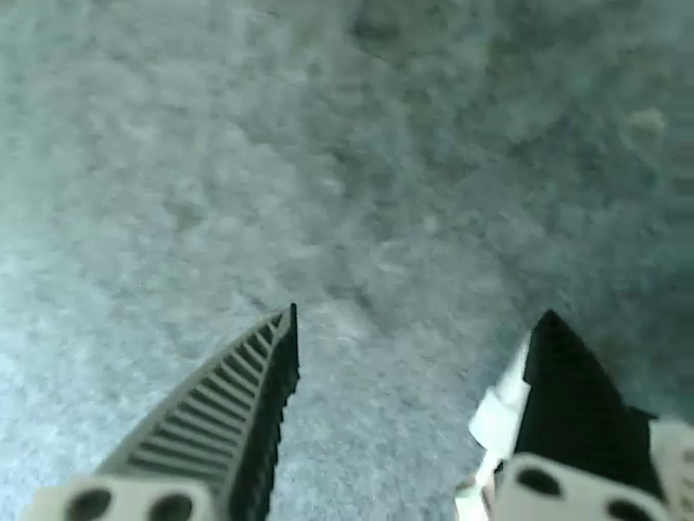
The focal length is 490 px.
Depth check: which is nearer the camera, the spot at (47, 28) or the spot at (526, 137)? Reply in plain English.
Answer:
Should be the spot at (526, 137).
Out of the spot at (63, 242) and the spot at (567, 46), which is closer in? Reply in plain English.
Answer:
Going with the spot at (567, 46).
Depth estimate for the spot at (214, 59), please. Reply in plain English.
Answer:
18.9 cm from the camera.
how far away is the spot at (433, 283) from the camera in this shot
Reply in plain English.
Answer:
Somewhere near 18.0 cm.
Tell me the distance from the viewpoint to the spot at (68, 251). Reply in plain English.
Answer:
Around 22.0 cm.
